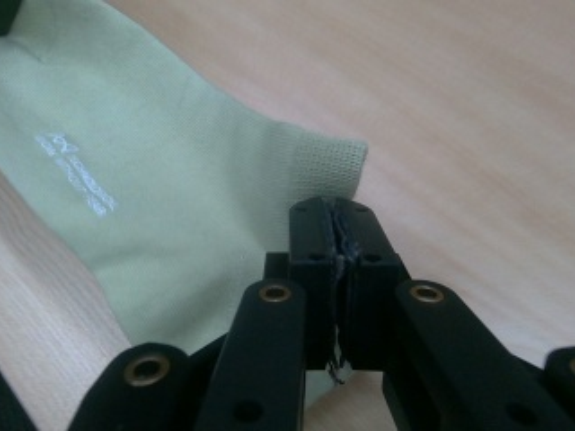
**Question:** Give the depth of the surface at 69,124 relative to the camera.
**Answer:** 0.162m

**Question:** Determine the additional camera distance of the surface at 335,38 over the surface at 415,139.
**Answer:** 0.028m

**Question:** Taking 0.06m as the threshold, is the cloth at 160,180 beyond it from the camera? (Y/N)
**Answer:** Y

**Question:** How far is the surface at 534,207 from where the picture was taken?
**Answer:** 0.164m

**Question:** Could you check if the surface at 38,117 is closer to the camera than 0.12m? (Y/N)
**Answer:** N

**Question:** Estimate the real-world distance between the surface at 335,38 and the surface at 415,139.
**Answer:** 0.074m

